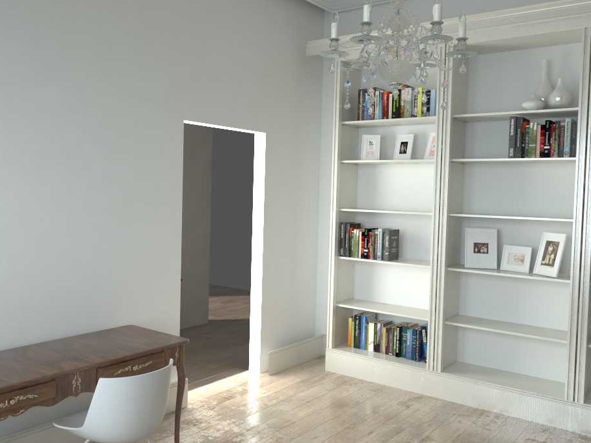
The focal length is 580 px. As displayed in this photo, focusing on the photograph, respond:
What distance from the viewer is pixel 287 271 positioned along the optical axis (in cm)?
507

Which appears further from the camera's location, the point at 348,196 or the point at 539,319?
the point at 348,196

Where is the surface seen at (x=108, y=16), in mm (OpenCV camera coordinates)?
(-1132, -1243, 3478)

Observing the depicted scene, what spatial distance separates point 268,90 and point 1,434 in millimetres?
3075

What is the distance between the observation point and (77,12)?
3.31m

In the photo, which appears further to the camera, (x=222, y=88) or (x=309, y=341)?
(x=309, y=341)

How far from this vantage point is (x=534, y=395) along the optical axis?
3950 mm

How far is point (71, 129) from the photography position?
10.9 ft

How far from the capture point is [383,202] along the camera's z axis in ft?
16.5

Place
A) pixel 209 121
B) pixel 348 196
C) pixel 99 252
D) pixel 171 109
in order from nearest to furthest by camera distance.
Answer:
pixel 99 252, pixel 171 109, pixel 209 121, pixel 348 196

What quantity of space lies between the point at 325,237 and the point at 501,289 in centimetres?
165

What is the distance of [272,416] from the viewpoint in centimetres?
391

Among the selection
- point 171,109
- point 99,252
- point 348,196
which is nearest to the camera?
point 99,252

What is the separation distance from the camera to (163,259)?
3925mm

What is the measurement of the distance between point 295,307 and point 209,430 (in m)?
1.74

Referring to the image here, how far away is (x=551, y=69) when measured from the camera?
13.8ft

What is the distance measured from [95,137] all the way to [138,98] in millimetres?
418

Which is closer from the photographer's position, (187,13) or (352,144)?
(187,13)

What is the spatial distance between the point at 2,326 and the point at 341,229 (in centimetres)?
275

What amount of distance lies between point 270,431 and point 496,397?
165 cm

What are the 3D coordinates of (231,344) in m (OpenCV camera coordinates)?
(-0.63, 1.22, 5.71)

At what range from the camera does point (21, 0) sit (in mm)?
3044

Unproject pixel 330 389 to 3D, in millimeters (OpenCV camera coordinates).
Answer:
(271, 1303, 4474)
